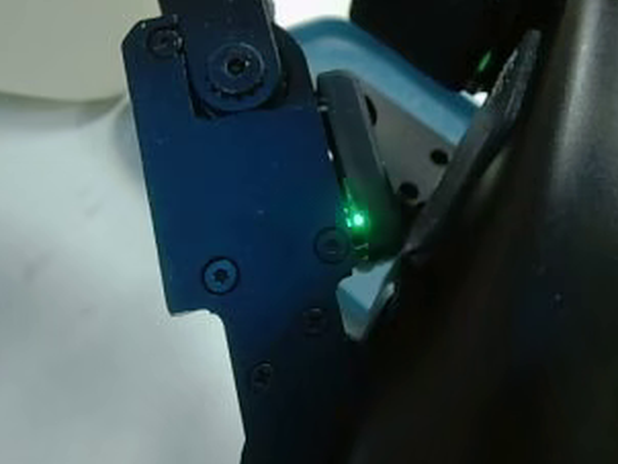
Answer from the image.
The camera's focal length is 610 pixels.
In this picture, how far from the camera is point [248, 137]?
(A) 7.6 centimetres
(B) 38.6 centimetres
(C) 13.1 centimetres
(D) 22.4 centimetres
A
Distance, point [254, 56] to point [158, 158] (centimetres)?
1.7 centimetres
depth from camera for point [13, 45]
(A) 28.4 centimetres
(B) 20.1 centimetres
B
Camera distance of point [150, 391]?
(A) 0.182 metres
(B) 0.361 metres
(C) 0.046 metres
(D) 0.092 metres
A
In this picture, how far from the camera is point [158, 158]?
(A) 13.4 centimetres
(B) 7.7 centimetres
B
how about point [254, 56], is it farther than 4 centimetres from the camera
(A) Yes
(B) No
A
